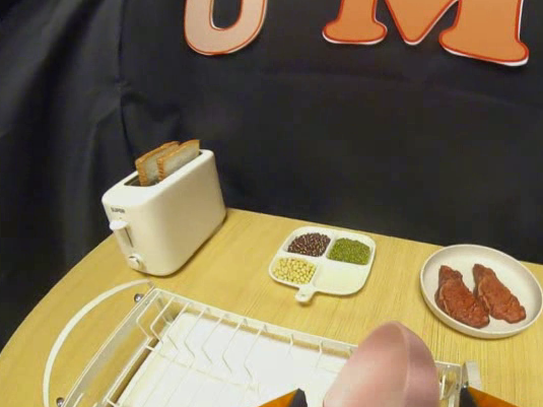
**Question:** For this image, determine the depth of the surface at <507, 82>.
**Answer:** 375 mm

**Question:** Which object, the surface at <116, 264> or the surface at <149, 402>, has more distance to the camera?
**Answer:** the surface at <116, 264>

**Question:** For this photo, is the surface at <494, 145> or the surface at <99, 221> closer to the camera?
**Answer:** the surface at <494, 145>

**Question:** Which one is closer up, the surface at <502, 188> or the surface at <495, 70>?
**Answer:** the surface at <495, 70>

